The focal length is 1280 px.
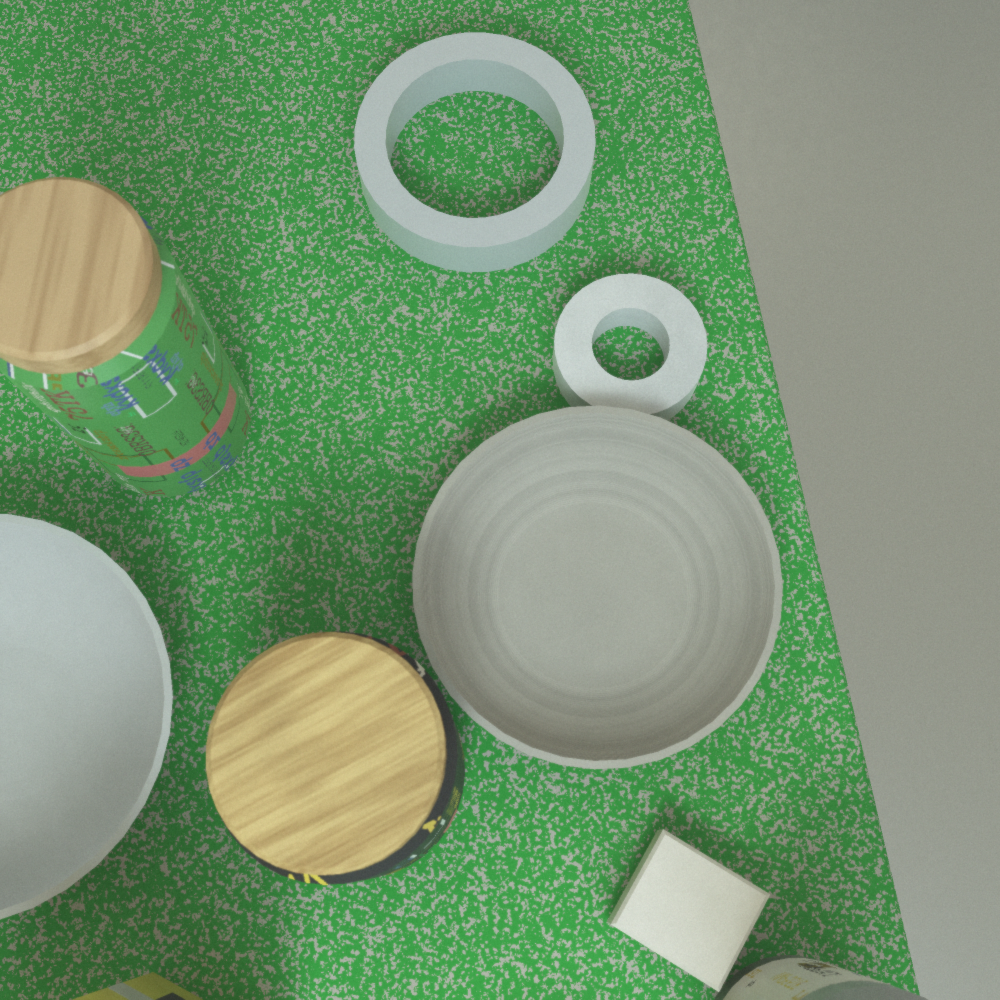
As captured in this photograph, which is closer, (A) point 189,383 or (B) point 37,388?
(B) point 37,388

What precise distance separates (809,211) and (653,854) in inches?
37.68

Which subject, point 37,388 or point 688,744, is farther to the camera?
point 688,744

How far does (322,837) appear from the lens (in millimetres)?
388

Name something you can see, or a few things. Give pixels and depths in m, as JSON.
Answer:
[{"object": "jar", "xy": [334, 759], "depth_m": 0.394}]

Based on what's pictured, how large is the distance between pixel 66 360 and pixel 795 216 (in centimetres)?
102.9

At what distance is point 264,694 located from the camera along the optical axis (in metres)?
0.399

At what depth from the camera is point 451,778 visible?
411 mm

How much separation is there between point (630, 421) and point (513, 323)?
0.076 meters

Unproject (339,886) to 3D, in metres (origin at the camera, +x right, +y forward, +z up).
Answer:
(-0.061, 0.489, -0.147)

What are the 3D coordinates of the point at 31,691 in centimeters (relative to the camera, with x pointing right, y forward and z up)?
(-18.4, 50.5, -7.5)

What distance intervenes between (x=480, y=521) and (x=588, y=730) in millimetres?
93

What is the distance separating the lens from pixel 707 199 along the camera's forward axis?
0.565 metres

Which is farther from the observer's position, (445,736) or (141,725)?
(141,725)

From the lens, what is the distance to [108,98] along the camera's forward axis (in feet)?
1.900

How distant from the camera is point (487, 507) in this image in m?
0.514

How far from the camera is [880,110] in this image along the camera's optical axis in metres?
1.322

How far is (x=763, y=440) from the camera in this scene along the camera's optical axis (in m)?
0.535
